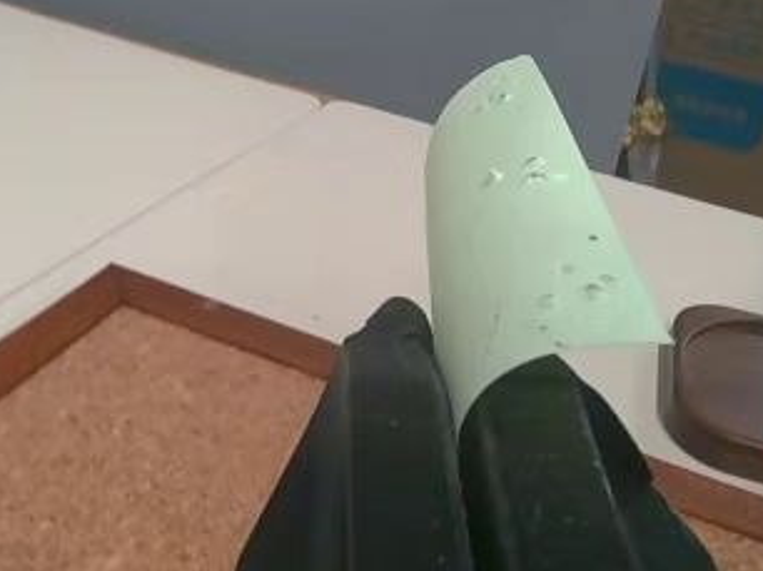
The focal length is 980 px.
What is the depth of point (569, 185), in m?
0.095
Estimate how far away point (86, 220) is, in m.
0.399
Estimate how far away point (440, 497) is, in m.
0.065
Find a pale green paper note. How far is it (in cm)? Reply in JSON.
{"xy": [534, 278], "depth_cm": 8.4}
